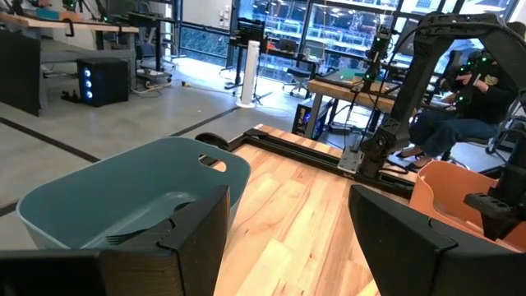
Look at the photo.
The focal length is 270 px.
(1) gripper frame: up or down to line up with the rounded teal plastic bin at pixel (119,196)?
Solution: down
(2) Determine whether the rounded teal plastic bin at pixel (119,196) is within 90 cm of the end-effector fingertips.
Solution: yes
